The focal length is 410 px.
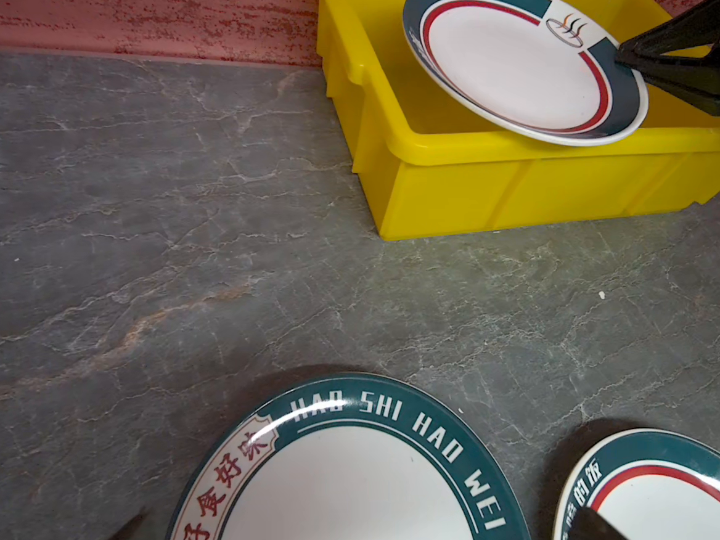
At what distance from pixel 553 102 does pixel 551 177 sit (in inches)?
1.97

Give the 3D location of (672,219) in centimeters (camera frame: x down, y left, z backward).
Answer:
(-4.6, -31.6, -41.9)

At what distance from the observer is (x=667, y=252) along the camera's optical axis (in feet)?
1.28

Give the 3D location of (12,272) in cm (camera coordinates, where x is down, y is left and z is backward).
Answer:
(0.2, 21.8, -26.3)

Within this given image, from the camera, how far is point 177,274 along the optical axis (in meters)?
0.28

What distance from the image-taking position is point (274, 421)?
8.87 inches

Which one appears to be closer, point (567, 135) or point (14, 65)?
point (567, 135)

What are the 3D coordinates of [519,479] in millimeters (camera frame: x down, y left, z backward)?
(120, -98, -245)

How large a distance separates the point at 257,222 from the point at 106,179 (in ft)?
0.38

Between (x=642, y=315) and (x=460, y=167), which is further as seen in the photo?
(x=642, y=315)

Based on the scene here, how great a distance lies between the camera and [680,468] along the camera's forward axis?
0.837 ft

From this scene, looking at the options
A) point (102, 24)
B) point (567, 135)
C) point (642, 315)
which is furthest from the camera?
point (102, 24)

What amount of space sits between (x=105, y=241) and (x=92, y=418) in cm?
11.6

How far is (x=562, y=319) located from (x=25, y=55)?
50.3cm

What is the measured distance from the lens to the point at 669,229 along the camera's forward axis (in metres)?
0.41

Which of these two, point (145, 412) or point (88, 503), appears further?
point (145, 412)

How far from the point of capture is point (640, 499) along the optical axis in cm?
24.4

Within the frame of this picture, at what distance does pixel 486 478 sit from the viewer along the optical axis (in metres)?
0.23

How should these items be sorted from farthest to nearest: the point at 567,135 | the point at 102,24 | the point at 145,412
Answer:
1. the point at 102,24
2. the point at 567,135
3. the point at 145,412

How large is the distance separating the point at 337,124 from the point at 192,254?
7.41 inches

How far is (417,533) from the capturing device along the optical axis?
21.4cm

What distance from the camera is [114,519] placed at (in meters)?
0.20

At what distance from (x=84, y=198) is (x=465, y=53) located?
29.5cm
